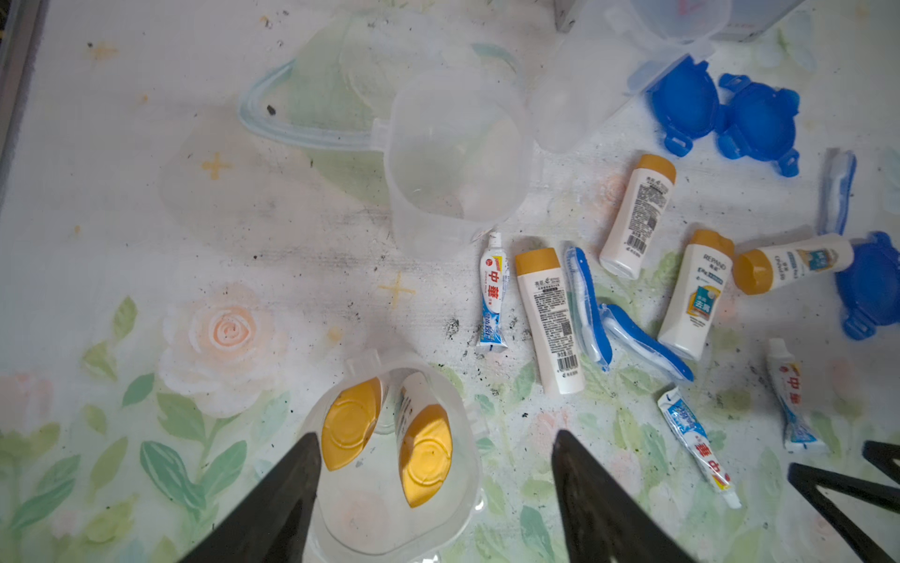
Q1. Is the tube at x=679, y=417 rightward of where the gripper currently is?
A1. Yes

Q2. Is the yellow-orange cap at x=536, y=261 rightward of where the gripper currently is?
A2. Yes

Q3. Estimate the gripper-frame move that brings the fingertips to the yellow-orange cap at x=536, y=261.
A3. 0.085 m to the right, 0.029 m down, 0.191 m forward

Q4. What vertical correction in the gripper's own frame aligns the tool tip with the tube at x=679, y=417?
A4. 0.157 m down

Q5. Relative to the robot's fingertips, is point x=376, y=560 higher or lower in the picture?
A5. Lower

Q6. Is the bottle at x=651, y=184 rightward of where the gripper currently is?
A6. Yes

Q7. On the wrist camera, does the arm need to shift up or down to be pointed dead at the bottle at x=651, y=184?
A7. Up

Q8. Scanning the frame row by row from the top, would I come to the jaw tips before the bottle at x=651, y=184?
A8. No

